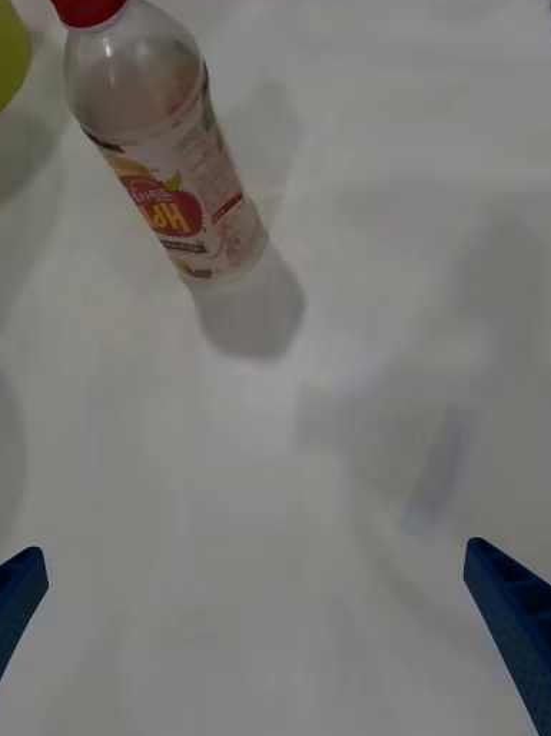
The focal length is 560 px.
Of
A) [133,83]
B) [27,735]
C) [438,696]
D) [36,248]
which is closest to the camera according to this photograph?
[133,83]

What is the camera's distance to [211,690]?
1.005 feet

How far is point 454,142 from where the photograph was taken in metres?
0.403

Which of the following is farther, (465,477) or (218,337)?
(218,337)

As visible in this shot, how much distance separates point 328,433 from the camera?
34.7 centimetres

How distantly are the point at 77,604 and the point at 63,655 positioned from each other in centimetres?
3.0

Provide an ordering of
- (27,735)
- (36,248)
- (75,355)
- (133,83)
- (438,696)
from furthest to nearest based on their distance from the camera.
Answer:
(36,248), (75,355), (27,735), (438,696), (133,83)

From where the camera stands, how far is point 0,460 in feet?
1.251

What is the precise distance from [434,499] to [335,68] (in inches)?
13.09

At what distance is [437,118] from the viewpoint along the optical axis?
1.352ft

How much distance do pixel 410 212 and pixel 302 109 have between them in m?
0.124

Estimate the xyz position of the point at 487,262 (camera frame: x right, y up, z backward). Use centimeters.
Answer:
(13.6, 6.7, -36.7)

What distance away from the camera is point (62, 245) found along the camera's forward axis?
0.435 meters

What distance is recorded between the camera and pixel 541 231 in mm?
368

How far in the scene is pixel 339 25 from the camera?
45.9cm

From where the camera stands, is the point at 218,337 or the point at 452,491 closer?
the point at 452,491

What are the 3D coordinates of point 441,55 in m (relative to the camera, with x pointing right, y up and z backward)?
(0.123, 0.231, -0.431)

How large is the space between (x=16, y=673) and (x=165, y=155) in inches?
12.31

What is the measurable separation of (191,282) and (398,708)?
0.954 ft

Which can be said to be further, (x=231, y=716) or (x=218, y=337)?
(x=218, y=337)

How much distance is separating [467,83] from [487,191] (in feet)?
0.302

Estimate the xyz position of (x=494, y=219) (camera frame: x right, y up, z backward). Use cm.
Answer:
(14.3, 9.7, -37.7)

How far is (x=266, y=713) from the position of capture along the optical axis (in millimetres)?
297
